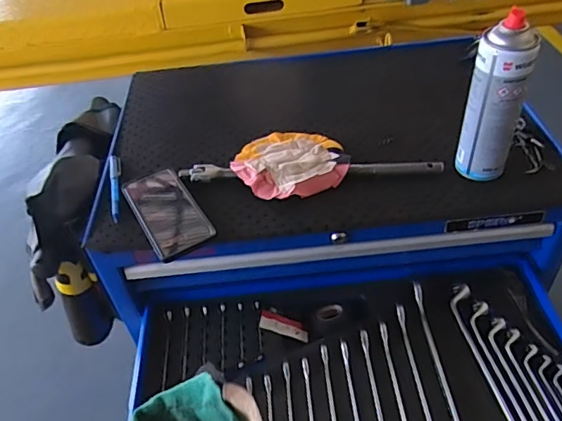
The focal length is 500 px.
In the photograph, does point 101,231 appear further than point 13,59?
No

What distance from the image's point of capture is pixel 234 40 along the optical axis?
1069 mm

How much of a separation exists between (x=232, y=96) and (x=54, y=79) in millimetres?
530

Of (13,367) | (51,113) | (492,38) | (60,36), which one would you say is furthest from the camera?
(51,113)

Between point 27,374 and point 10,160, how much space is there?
1.228m

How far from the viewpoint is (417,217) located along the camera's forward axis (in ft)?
2.120

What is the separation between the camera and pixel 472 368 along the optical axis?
2.123 feet

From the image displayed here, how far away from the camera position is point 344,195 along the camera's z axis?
2.162 ft

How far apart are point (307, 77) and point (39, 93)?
2.219 metres

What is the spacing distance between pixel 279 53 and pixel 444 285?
623 mm

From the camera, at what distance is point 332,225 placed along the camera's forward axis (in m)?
0.641

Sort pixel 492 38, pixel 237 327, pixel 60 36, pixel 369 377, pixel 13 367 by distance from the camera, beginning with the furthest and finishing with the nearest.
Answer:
pixel 13 367
pixel 60 36
pixel 237 327
pixel 369 377
pixel 492 38

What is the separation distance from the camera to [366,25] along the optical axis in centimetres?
102.7

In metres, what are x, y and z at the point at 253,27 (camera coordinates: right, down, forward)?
(-0.057, -0.385, 1.052)

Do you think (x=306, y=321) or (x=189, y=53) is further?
(x=189, y=53)

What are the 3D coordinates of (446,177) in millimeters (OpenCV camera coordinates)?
(221, -44, 672)

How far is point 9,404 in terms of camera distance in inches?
57.82

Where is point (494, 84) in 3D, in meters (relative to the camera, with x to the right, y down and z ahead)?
(0.239, -0.142, 0.563)

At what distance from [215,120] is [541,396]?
600 mm

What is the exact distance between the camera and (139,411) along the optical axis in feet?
0.799

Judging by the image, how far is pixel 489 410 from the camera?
1.990ft

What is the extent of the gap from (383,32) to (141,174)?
619 mm

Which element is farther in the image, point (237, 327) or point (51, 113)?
point (51, 113)
